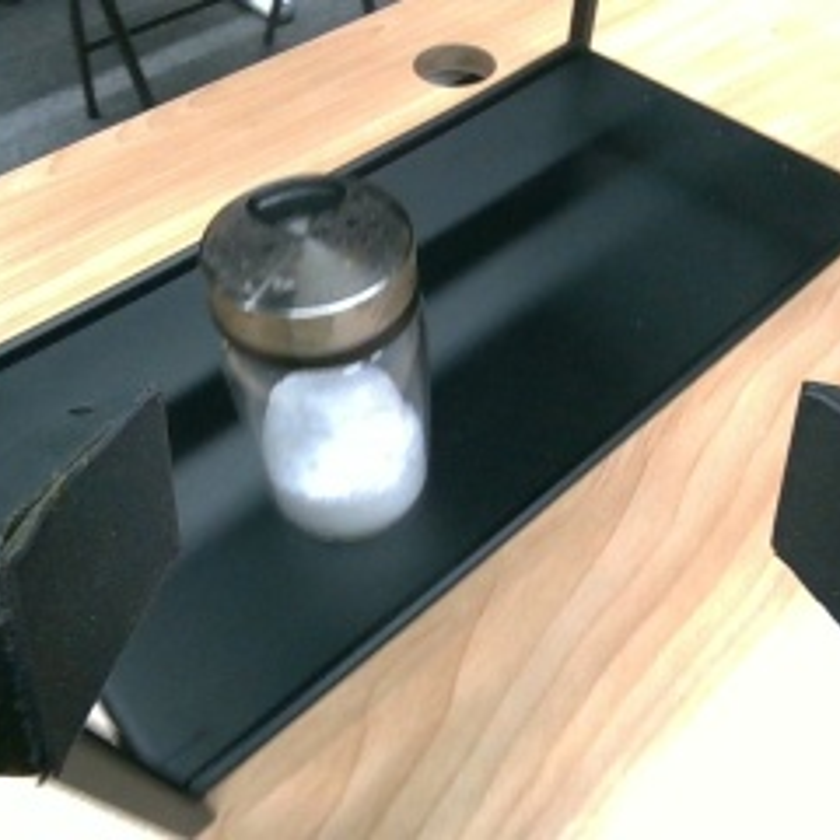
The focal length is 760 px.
Side to side, the width of the metal-lidded jar seen at [309, 243] is about 0.053 meters.
Judging from the image, the metal-lidded jar seen at [309, 243] is about 0.109 meters long.
